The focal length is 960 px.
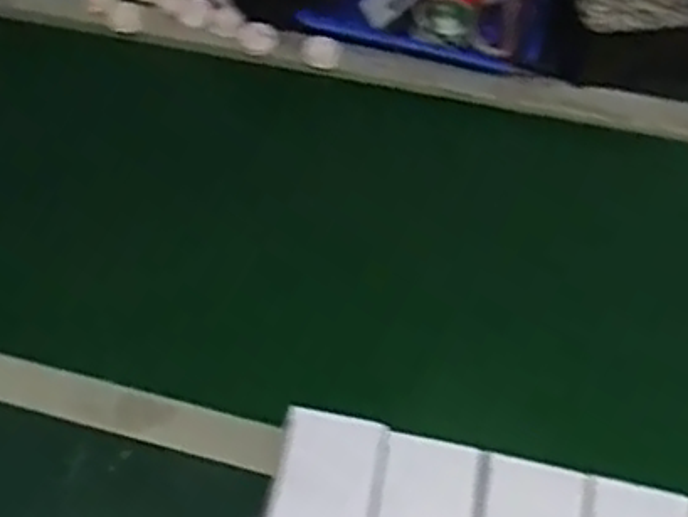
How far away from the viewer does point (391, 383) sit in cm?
123.0

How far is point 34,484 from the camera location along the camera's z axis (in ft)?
2.334

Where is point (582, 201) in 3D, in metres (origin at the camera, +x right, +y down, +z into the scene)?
(0.304, -0.073, 1.252)

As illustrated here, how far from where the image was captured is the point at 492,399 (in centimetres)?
127.2

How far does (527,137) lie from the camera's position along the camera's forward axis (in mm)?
1210

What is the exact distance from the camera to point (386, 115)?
1.137 m

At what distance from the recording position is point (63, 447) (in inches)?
28.67

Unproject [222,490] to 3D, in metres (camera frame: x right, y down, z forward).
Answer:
(-0.092, 0.176, 0.719)

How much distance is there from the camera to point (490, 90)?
1.035 m

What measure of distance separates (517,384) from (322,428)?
2.261 feet

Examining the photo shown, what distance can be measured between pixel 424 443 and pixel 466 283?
623 mm

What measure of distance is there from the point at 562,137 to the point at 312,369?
42.6 centimetres

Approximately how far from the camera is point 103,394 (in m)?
0.766

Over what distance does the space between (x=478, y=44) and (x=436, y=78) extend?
0.066 metres

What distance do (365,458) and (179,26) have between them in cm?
60.9

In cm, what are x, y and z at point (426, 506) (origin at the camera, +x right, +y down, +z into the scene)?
(5.1, 15.5, 60.5)

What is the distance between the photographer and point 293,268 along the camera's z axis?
1.128m

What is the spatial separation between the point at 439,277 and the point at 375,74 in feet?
1.019
